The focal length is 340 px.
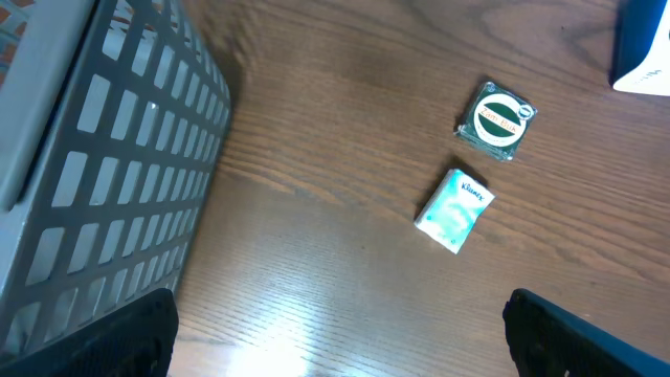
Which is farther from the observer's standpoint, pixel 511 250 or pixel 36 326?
pixel 511 250

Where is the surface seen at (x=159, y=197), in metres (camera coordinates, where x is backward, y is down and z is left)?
(-0.254, 0.006, 0.134)

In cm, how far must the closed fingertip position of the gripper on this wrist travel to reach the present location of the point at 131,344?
5.1

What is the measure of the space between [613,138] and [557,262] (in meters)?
0.15

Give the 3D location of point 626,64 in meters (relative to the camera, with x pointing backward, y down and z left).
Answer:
(-0.361, -0.134, -0.310)

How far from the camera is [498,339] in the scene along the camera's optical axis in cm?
37.3

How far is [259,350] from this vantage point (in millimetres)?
377

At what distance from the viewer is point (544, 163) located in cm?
37.9

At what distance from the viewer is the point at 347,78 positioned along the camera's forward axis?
38.8cm

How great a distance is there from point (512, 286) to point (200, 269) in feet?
1.15

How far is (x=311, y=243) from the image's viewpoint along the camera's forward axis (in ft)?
1.25

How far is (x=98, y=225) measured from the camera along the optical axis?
18.7 centimetres

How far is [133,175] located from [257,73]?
0.22 meters

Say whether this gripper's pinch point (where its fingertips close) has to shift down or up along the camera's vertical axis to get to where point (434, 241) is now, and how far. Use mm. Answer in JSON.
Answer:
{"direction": "down", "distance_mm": 24}

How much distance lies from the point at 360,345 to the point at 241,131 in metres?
0.28

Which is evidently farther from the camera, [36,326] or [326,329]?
[326,329]

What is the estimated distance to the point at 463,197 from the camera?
1.141ft

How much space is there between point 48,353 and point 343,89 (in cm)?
36.0

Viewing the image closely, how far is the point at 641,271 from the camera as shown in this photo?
37.2cm

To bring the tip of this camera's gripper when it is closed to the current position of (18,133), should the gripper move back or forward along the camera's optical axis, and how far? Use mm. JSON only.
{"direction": "forward", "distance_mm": 33}

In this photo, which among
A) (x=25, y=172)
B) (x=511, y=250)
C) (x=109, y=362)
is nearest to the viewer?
(x=109, y=362)

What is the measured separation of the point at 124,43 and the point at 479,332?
0.41 m

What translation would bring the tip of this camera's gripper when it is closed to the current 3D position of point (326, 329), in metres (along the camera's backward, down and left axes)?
(-0.281, 0.122, 0.012)

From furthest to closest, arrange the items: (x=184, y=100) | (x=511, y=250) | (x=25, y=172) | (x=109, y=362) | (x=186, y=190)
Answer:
(x=511, y=250)
(x=186, y=190)
(x=184, y=100)
(x=25, y=172)
(x=109, y=362)

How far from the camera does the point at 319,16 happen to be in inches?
15.43

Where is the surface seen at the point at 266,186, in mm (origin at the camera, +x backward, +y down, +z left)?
(-384, -3, 81)
